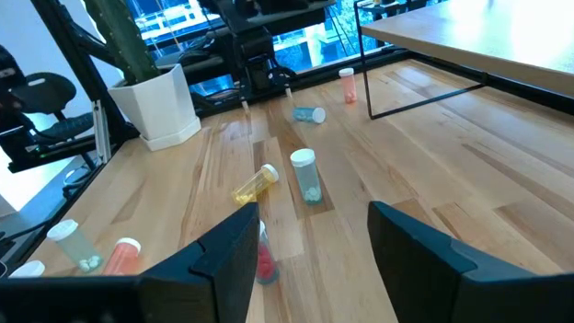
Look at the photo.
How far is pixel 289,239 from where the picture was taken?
30.4 cm

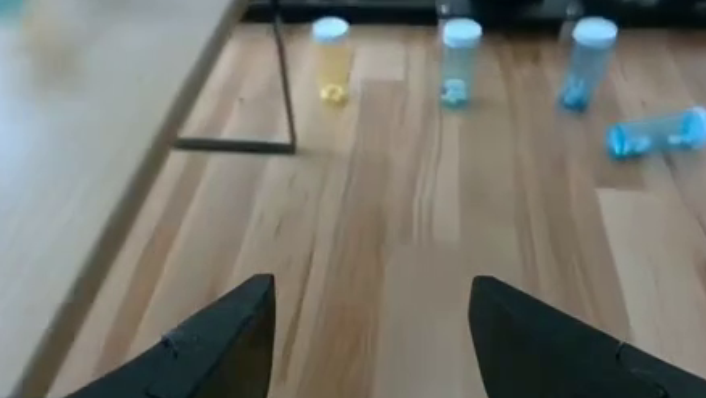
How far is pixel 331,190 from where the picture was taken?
35.3 cm

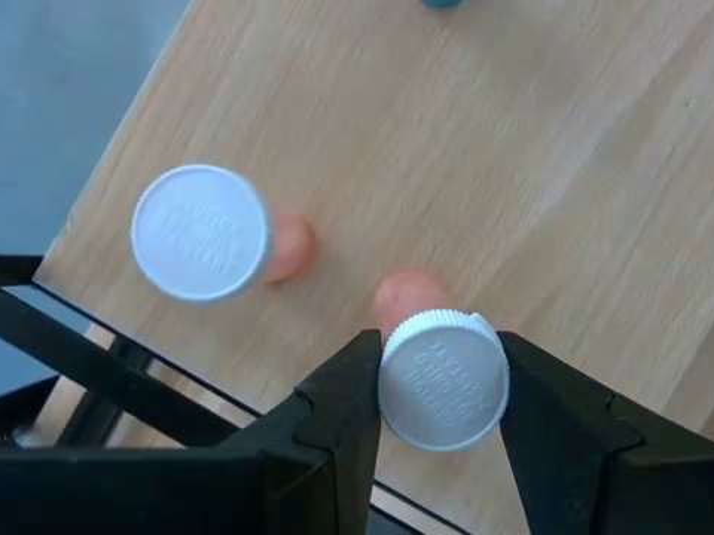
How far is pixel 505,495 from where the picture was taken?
15.1 cm

